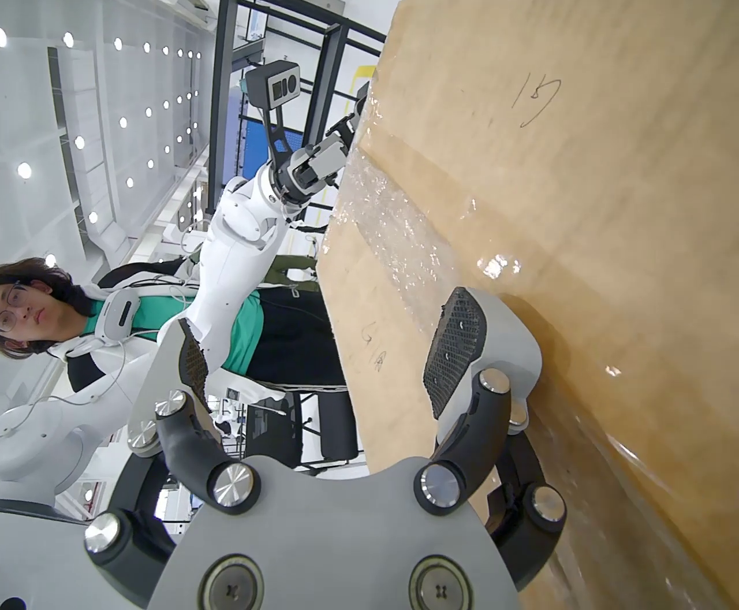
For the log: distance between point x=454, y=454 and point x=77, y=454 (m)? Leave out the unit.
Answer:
0.569
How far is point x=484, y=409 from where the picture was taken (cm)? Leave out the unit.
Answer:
6.5
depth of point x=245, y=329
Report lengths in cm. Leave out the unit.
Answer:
83.6
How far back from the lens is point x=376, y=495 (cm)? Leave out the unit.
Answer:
5.7
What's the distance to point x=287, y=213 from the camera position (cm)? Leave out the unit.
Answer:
39.2
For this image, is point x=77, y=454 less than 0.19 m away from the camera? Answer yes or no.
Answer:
No
